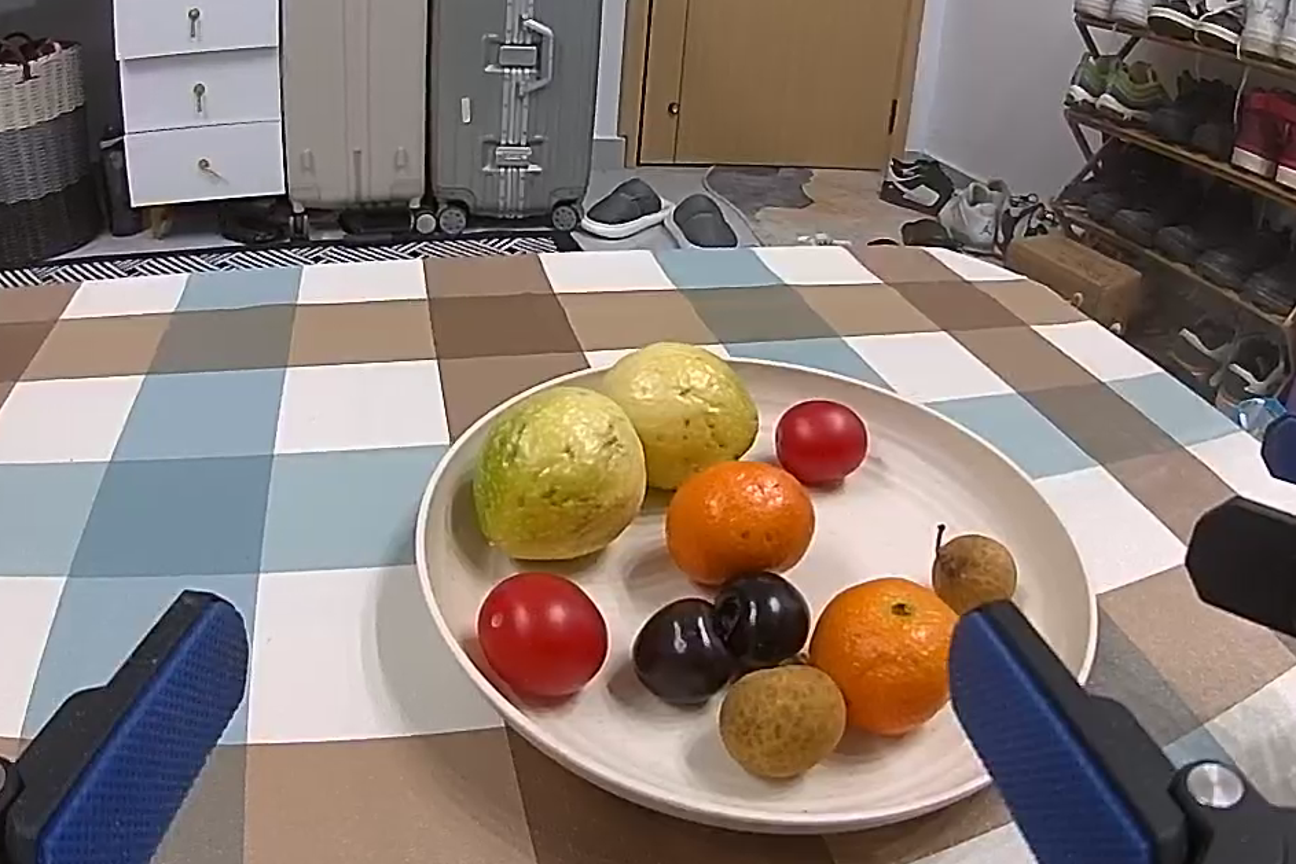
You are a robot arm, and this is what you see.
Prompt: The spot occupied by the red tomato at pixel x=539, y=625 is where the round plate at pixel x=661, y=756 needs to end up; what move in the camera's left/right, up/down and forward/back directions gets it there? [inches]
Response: left 1.1, up 1.3, forward 0.1

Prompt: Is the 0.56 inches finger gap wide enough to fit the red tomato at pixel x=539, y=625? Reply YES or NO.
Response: NO

